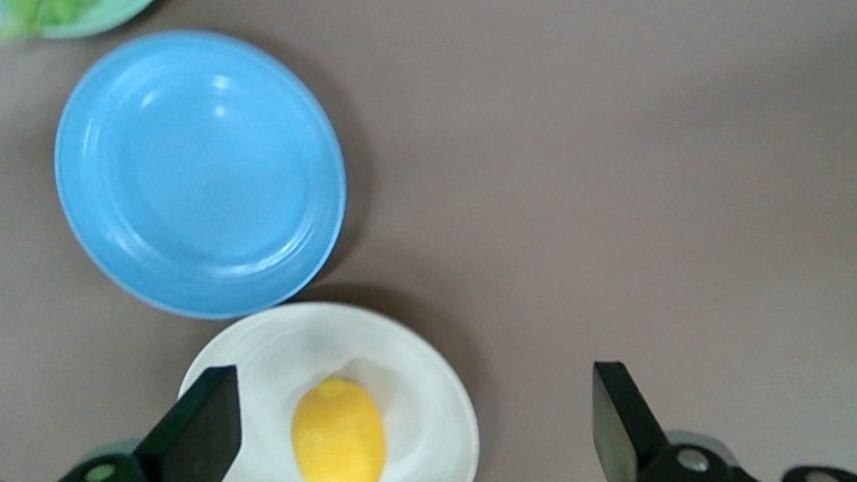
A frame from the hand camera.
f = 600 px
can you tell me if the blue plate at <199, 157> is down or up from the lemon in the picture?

up

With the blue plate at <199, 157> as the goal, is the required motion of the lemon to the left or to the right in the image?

left

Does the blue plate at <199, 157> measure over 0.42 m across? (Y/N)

N

